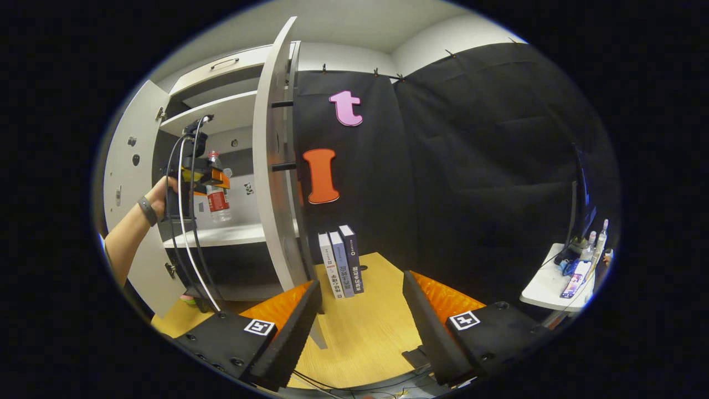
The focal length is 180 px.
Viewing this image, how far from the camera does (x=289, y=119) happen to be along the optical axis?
1.184 feet

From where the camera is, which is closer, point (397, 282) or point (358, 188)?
point (397, 282)

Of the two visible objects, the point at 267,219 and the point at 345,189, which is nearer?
the point at 267,219

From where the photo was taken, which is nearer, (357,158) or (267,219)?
(267,219)

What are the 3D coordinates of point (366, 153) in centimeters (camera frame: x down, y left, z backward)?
(-31.0, -6.7, -91.6)

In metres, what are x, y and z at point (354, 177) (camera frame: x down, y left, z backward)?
(-0.154, 0.002, -0.903)

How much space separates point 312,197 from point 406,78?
110.0 cm

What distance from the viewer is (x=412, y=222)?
1033mm

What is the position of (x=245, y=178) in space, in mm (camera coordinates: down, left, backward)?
(-117, 447, -619)

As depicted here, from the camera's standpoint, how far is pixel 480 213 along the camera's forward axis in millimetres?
719

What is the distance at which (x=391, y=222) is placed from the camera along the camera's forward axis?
39.07 inches

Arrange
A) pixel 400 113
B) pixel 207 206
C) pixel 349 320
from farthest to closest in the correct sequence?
pixel 400 113, pixel 207 206, pixel 349 320

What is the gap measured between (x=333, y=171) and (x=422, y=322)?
0.842 metres

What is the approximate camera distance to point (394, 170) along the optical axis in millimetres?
972

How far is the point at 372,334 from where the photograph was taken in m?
0.338

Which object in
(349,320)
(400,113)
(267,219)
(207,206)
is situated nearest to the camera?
(267,219)

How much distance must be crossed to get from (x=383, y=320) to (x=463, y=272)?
0.691 metres

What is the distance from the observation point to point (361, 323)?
0.387m

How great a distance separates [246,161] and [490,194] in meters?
1.108

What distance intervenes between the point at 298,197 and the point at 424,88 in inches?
42.20

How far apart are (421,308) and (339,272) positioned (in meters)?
0.448

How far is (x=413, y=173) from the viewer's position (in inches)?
40.18

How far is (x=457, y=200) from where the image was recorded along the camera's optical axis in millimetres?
821
